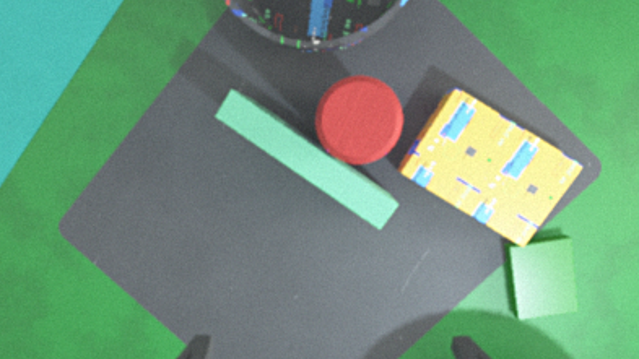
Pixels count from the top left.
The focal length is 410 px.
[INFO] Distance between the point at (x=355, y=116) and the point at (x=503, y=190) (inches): 7 in
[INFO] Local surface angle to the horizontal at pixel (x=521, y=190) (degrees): 0°
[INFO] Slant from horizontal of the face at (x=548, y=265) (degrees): 0°
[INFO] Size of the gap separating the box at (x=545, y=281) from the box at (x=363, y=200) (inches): 5 in
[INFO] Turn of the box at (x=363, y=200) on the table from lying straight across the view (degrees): 34°
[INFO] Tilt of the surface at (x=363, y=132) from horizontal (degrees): 0°
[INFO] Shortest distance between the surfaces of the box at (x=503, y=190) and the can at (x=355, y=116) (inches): 1 in
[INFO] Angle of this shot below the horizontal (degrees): 84°
